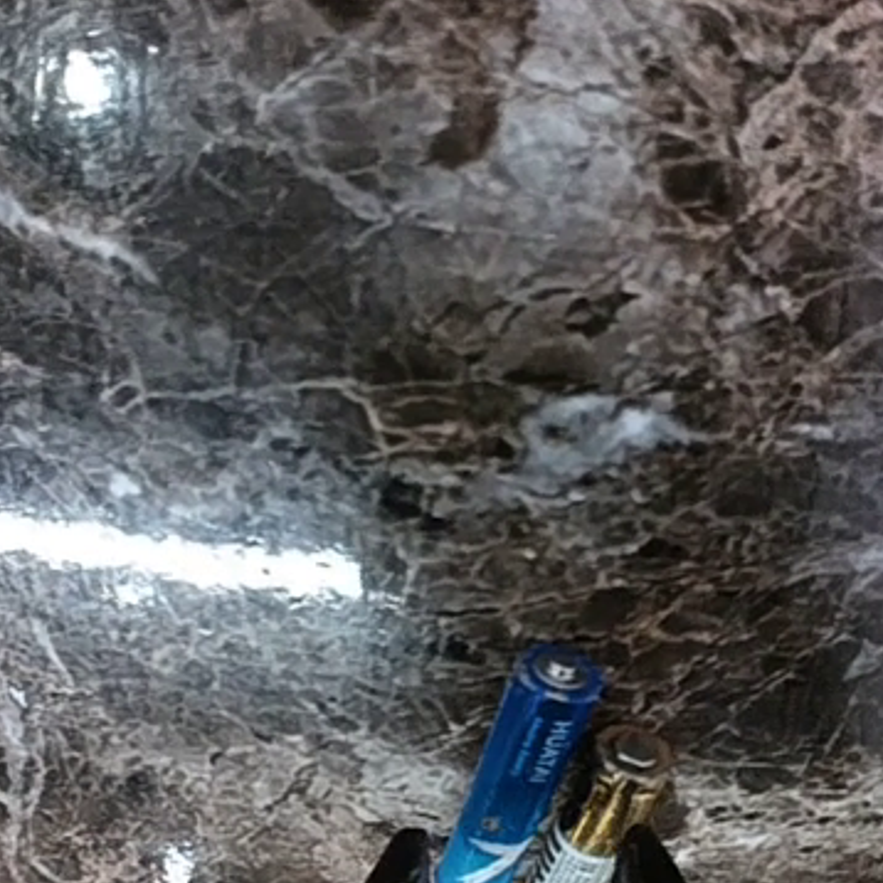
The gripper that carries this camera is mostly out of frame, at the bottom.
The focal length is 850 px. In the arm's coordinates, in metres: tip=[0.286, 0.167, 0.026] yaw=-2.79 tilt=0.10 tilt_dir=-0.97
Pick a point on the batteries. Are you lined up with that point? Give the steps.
Batteries: pixel (548, 790)
Going straight down, the gripper lands at: (523, 835)
Offset right in the image ≈ 0.003 m
Offset up in the image ≈ 0.008 m
Image right, in the arm's axes = (cos(yaw), sin(yaw)) = (cos(-2.79), sin(-2.79)) = (-0.939, -0.344)
Image up, in the arm's axes = (-sin(yaw), cos(yaw)) = (0.344, -0.939)
Move = offset right · image right + offset up · image up = 0.003 · (-0.939, -0.344) + 0.008 · (0.344, -0.939) = (0.000, -0.009) m
Target = tip + move = (0.286, 0.167) + (0.000, -0.009) = (0.286, 0.158) m
Distance to move = √(0.000² + (-0.009)²) = 0.009 m
Lined up (within 0.02 m)? 0.009 < 0.02, so yes
